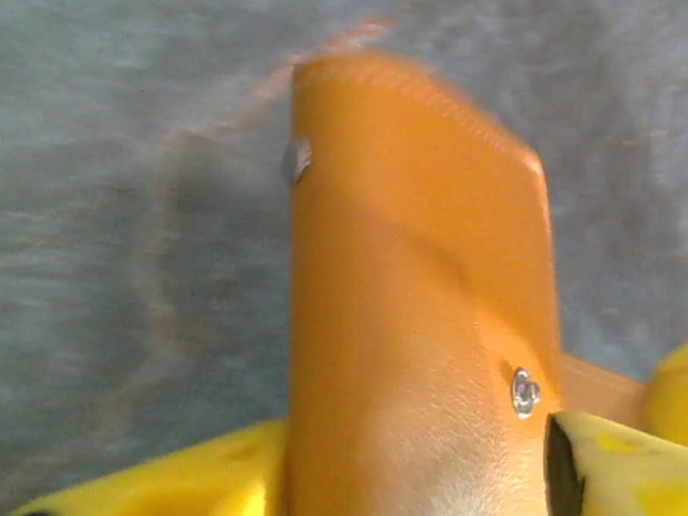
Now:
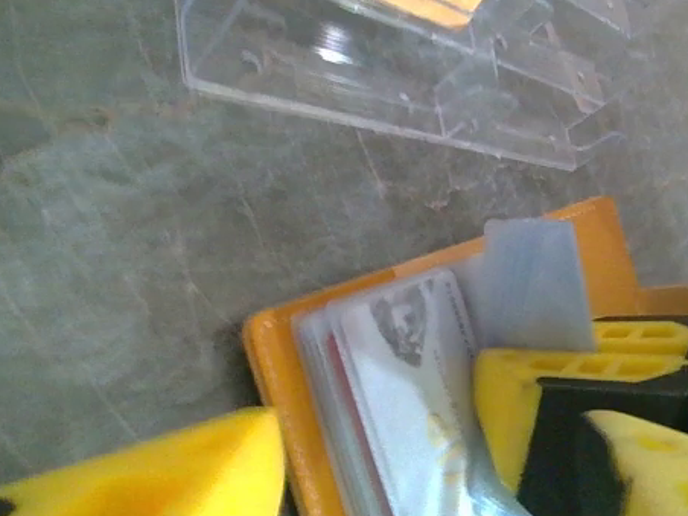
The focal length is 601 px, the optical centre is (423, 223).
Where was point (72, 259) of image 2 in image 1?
out of view
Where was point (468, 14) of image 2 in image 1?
out of view
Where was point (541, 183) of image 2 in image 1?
out of view
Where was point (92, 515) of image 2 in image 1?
on the gripper
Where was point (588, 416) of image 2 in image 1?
on the gripper
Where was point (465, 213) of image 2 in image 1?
out of view
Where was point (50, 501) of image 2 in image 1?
on the gripper
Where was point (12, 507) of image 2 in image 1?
on the gripper
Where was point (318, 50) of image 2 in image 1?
out of view
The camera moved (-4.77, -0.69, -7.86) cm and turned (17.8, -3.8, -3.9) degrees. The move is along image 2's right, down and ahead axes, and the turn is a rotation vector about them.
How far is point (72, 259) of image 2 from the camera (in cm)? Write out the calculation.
In image 1: out of view, so can't triangulate
Depth by eye ≈ 12.4 cm
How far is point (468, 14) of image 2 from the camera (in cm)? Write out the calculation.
In image 1: out of view, so can't triangulate
Depth by eye ≈ 20.4 cm
